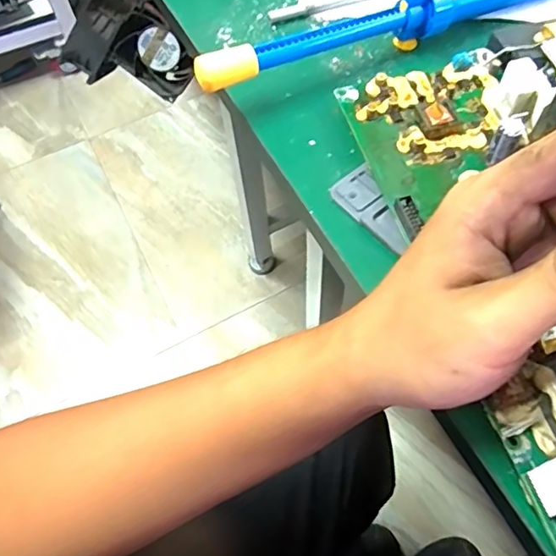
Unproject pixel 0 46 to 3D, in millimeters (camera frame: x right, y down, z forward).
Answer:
(-696, -580, 1374)

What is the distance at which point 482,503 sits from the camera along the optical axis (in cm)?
91.6

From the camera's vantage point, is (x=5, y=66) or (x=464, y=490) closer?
(x=464, y=490)

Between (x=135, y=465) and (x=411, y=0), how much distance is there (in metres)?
0.302

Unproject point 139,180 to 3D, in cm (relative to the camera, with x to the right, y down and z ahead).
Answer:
(-32.8, -23.1, 130.4)

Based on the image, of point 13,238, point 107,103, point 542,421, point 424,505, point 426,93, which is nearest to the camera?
point 542,421

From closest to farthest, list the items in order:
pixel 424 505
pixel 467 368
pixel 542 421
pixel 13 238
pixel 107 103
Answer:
1. pixel 467 368
2. pixel 542 421
3. pixel 424 505
4. pixel 13 238
5. pixel 107 103

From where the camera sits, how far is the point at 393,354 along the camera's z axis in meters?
0.198

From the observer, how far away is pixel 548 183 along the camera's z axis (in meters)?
0.175

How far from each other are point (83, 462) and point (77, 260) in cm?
100.3

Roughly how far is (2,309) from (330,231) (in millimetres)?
1037

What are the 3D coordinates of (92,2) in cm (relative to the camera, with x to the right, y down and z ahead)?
(-17.8, -26.5, 52.3)

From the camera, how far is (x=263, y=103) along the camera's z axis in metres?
0.339

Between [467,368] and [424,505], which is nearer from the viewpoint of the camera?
[467,368]

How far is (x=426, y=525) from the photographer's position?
909 mm

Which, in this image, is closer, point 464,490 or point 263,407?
point 263,407

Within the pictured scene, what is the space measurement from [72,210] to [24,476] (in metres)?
1.109

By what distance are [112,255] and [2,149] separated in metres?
0.452

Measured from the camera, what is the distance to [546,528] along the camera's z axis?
0.214m

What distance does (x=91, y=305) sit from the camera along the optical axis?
116.9cm

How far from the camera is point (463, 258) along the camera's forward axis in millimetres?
186

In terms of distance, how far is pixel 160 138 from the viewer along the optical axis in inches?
53.83

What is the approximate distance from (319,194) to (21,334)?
3.374 ft
